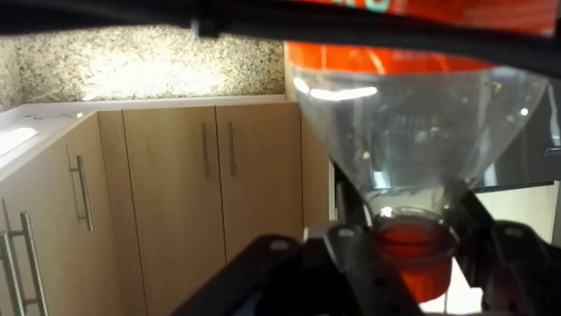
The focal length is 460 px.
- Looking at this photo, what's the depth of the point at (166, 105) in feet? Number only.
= 5.5
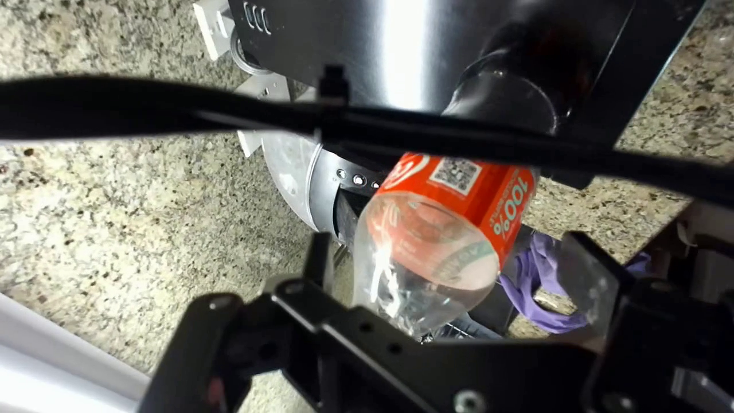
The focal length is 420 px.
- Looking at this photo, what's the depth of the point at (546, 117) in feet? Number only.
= 0.8
